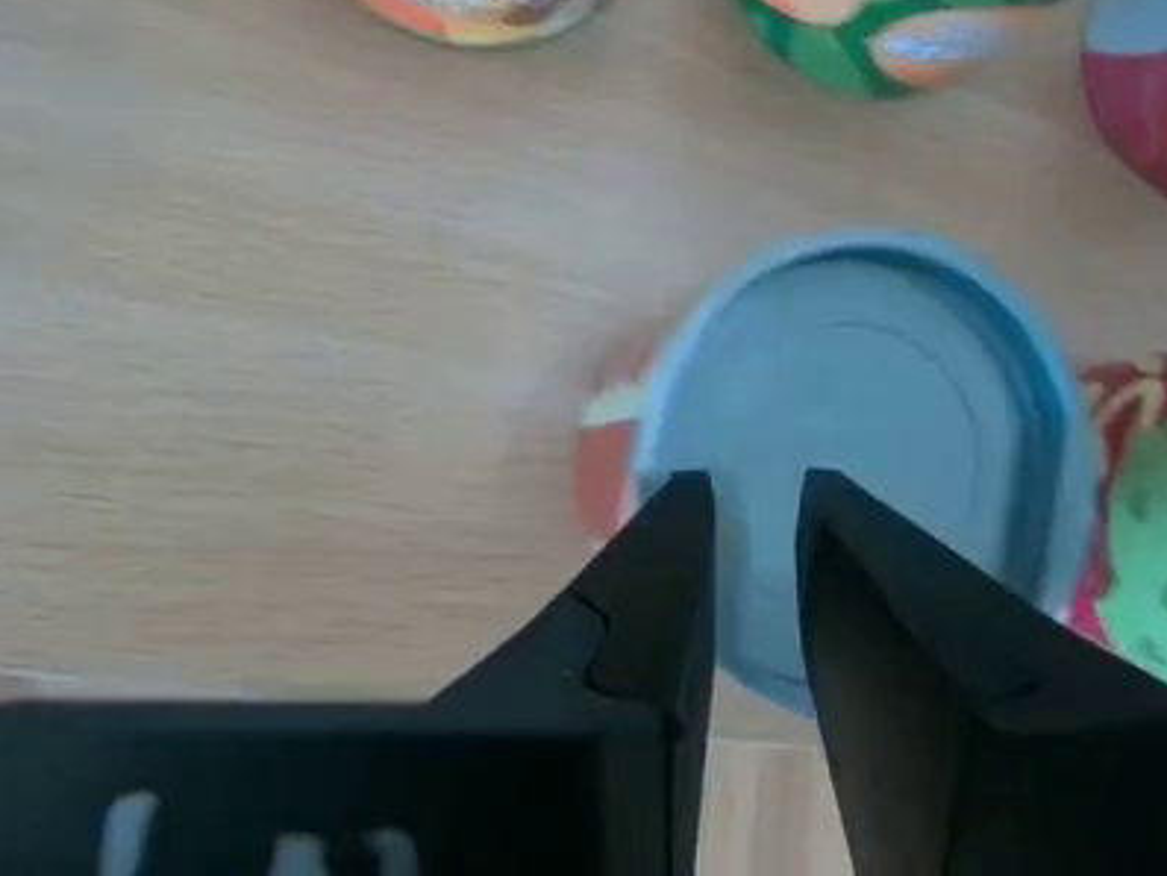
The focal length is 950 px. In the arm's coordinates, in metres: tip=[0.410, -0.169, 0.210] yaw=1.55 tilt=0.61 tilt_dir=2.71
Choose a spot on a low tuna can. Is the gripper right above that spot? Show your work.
Low tuna can: pixel (865, 363)
Where the gripper would land: (620, 525)
Offset right in the image ≈ 0.018 m
Offset up in the image ≈ 0.019 m
Image right, in the arm's axes = (cos(yaw), sin(yaw)) = (cos(1.55), sin(1.55)) = (0.021, 1.000)
Image up, in the arm's axes = (-sin(yaw), cos(yaw)) = (-1.000, 0.021)
Move = offset right · image right + offset up · image up = 0.018 · (0.021, 1.000) + 0.019 · (-1.000, 0.021) = (-0.019, 0.018) m
Target = tip + move = (0.410, -0.169) + (-0.019, 0.018) = (0.391, -0.151) m
Length of the move = √((-0.019)² + 0.018²) = 0.026 m
Lined up (within 0.02 m)? 0.026 ≥ 0.02, so no
